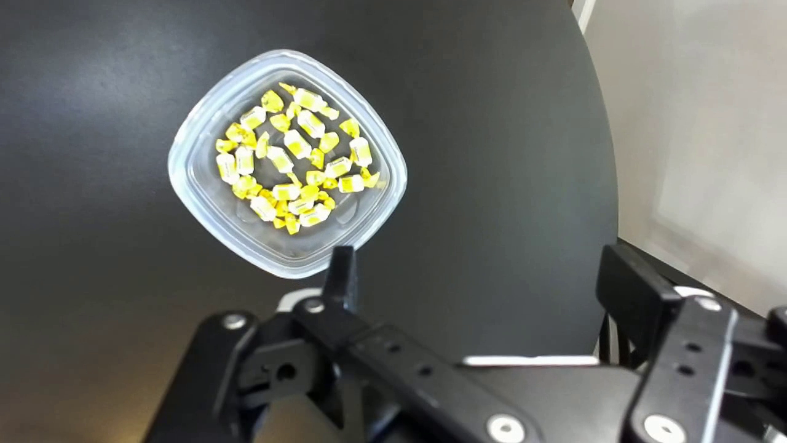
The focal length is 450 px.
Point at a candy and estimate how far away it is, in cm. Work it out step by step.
Position in the image: (296, 143)
Endpoints: (286, 131), (307, 156)
Size in the image = √((307 − 286)² + (156 − 131)²) = 33 px
True size ≈ 2.9 cm
Distance from the camera = focal length × true size / size in the image = 450 × 2.9 / 33 = 39.5 cm
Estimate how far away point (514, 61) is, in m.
0.406
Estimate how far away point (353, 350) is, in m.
0.091
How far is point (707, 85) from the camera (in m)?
0.660
